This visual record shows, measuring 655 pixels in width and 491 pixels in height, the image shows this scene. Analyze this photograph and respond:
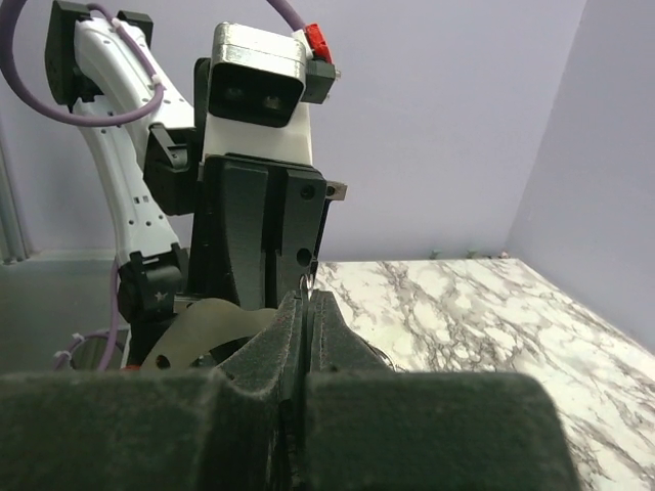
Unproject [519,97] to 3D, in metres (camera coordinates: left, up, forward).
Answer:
(-0.400, 0.319, 0.842)

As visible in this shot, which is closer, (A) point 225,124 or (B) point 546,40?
(A) point 225,124

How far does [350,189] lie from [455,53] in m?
0.328

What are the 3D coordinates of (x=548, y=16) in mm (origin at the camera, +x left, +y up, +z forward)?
(-427, 455, 778)

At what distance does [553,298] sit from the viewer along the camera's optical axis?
815 millimetres

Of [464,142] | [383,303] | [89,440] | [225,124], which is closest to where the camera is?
[89,440]

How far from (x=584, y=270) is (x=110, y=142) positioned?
866mm

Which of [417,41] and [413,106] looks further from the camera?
[413,106]

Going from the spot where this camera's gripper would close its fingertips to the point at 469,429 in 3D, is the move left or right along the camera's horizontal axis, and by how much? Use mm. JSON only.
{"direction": "right", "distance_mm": 16}

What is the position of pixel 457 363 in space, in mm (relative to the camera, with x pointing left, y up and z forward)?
(-190, -172, 595)

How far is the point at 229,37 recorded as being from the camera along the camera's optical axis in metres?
0.169

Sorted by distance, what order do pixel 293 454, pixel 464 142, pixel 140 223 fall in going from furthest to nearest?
pixel 464 142, pixel 140 223, pixel 293 454

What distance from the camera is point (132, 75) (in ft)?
1.198

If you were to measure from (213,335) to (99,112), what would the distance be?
38.2 centimetres

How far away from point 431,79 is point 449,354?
514 millimetres

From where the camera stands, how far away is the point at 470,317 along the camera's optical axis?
70.8 cm

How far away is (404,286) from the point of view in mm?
775

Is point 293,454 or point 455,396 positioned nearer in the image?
point 455,396

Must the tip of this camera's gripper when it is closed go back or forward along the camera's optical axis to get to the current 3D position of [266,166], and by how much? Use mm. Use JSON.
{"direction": "forward", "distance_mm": 47}

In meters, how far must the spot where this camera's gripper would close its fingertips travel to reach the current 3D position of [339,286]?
0.598

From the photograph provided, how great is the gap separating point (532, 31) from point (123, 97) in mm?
779

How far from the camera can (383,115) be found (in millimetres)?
778

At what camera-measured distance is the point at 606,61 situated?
0.753 meters

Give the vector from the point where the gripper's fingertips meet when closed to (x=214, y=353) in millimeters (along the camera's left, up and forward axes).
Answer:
(48, -29, 36)

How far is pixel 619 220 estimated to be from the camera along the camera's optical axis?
739 millimetres

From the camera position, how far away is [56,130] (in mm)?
641

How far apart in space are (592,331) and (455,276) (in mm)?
261
